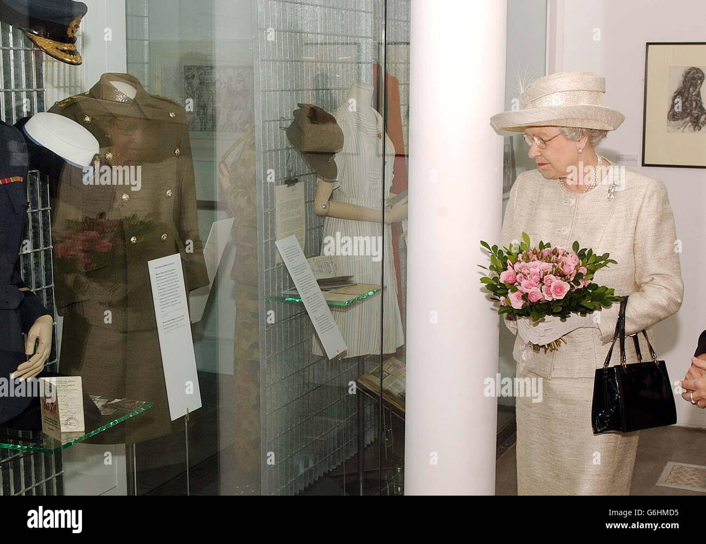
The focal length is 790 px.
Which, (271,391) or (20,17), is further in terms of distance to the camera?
(271,391)

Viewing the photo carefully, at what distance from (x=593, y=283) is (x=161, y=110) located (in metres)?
1.34

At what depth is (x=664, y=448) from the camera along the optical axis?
405 cm

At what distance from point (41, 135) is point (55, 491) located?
1.04m

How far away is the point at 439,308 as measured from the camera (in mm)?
2438

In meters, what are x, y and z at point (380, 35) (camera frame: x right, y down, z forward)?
(0.09, -0.77, 2.59)

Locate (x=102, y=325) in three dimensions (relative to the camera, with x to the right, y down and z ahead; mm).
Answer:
(-734, 156, 2330)

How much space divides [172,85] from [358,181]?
68 cm

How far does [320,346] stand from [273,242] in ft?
1.34

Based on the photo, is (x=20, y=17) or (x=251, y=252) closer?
(x=20, y=17)

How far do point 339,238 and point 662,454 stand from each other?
7.60ft

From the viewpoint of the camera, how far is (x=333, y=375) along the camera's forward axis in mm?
2734

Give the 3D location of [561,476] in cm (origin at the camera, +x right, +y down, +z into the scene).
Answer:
(64, 62, 242)

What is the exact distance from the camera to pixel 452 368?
2.44m

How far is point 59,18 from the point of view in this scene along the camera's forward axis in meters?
2.11

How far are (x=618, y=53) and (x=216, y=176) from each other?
8.61 feet

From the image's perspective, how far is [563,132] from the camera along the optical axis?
7.62 feet

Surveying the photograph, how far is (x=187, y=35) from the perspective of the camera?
91.6 inches

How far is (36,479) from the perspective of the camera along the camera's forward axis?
230cm
